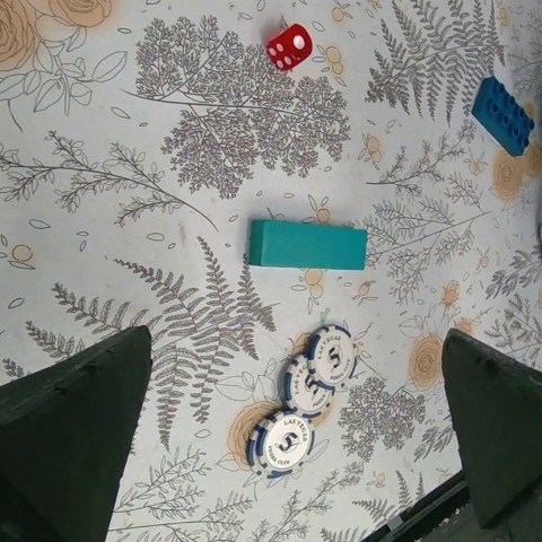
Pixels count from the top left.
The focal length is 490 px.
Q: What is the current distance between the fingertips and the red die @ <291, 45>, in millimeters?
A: 175mm.
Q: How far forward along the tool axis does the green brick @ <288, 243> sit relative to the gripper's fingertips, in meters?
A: 0.106m.
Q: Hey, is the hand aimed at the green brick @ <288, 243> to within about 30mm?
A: No.
